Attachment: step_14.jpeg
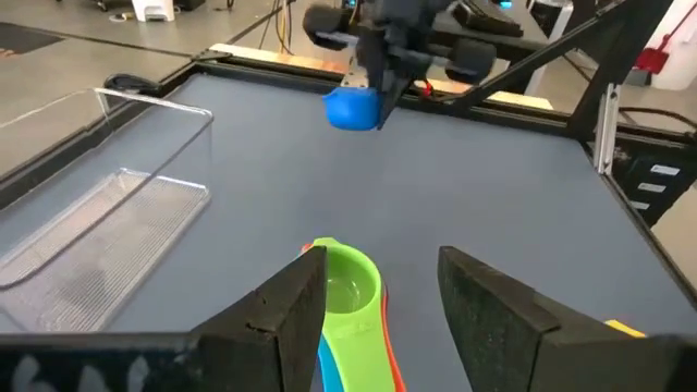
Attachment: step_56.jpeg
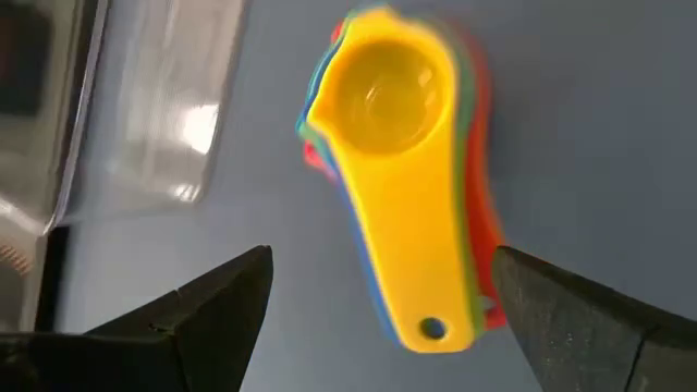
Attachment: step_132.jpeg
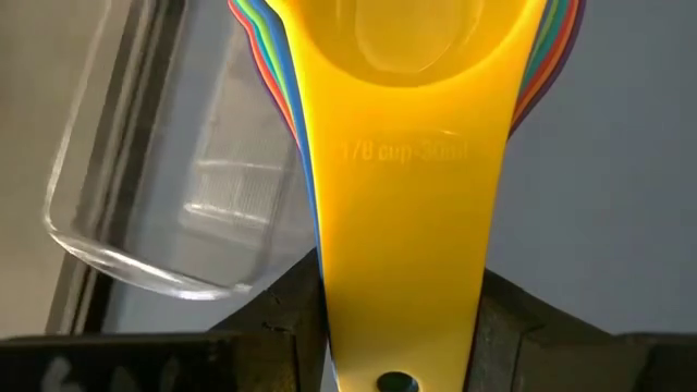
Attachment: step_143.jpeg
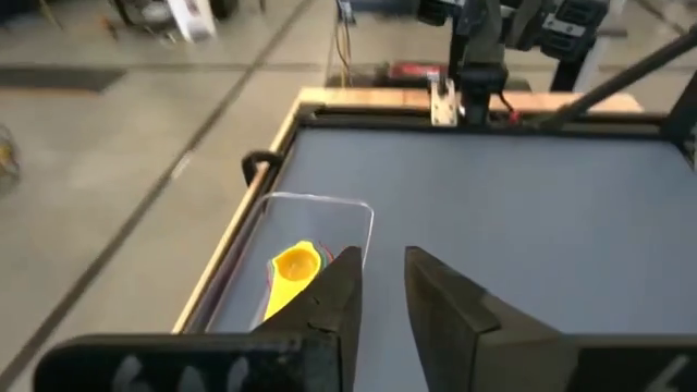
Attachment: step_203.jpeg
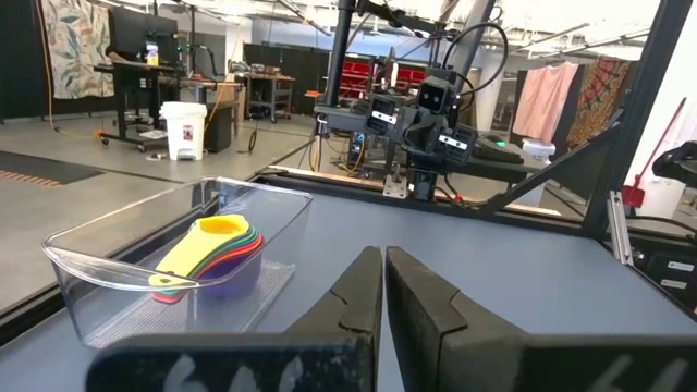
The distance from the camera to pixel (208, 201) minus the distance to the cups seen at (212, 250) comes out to one hundred forty-seven millimetres.
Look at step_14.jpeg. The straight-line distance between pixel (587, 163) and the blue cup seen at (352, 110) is four hundred fifty-seven millimetres.
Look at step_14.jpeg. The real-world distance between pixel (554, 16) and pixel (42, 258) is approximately one thousand seven hundred fifty-three millimetres.
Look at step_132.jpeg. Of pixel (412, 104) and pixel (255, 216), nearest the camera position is pixel (412, 104).
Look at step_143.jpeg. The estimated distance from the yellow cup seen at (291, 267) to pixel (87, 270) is one thousand six hundred ninety-four millimetres.
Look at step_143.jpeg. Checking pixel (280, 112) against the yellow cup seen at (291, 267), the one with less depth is the yellow cup seen at (291, 267).
